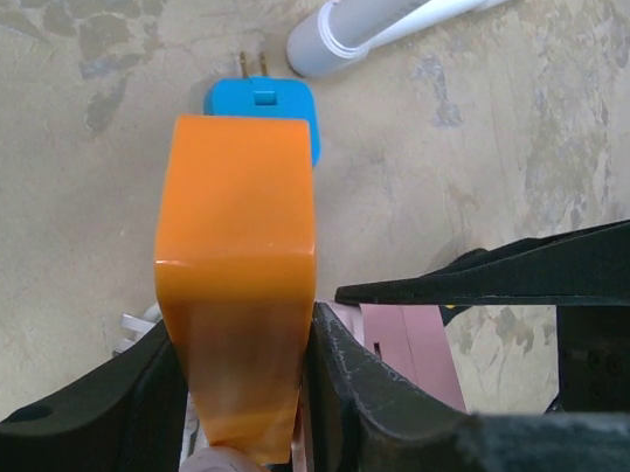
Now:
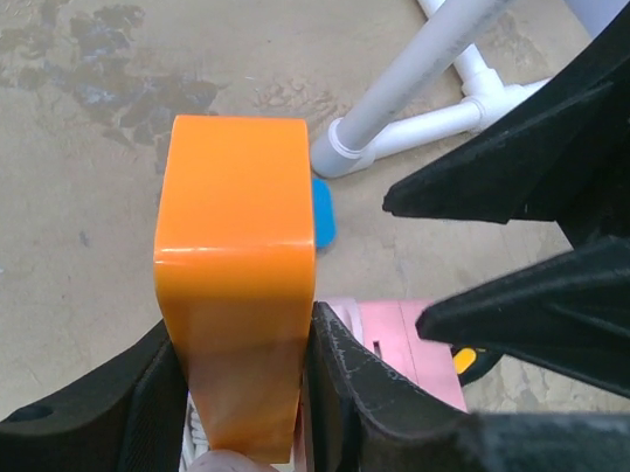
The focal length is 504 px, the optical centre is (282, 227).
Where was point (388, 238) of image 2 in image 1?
[376, 151]
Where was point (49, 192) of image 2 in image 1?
out of view
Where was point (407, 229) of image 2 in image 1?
[397, 138]
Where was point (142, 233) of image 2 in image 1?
[72, 165]
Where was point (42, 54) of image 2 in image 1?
out of view
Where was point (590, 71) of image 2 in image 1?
moved
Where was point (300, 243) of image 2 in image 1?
moved
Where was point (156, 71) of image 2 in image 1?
out of view
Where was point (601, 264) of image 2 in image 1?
moved
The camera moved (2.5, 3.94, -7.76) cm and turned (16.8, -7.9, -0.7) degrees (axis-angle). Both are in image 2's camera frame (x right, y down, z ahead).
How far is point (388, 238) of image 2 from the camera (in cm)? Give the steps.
In image 1: (376, 151)
Lens distortion: small
Corrected for the turn = (376, 151) rotated by (-16.8, 7.9, 0.7) degrees = (451, 302)
Parallax in y = 302 - 238 = 64 px
Pixels from centre = 302 - 227 = 75 px
Depth = (focal length * move down - pixels from centre * move ahead) / parallax = (504 * 3.94 - 75 * (-7.76)) / 64 = (1985.76 - (-582)) / 64 = 2567.76 / 64 = 40.1 cm
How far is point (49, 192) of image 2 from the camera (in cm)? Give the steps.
In image 1: out of view, so can't triangulate
Depth: about 32.4 cm
